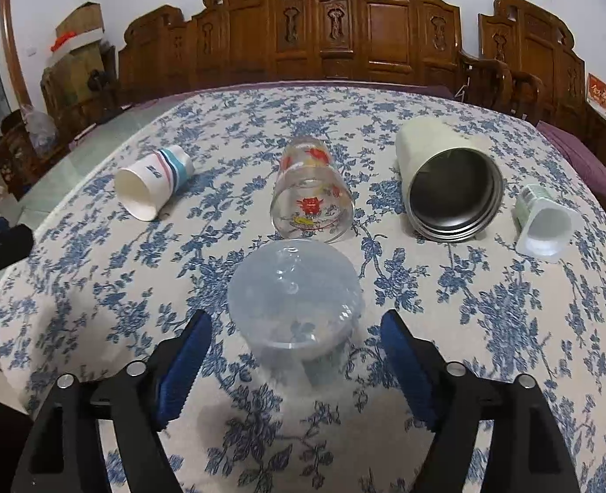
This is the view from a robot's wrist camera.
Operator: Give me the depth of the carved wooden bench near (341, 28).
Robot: 94.4 centimeters
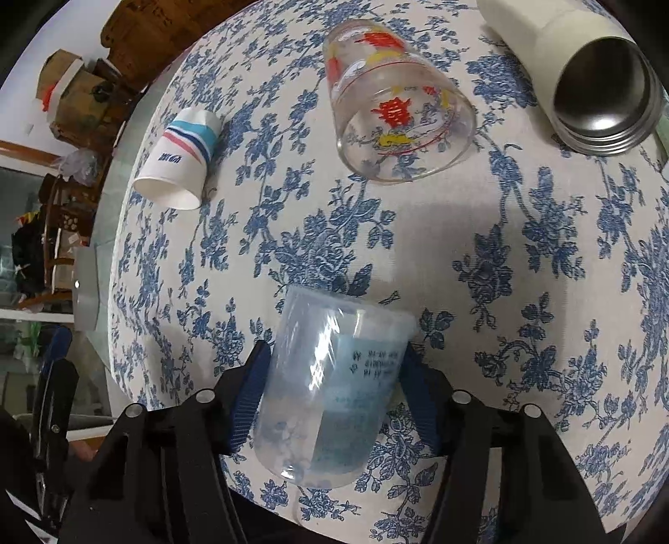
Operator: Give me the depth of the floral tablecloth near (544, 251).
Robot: 9.5 centimeters
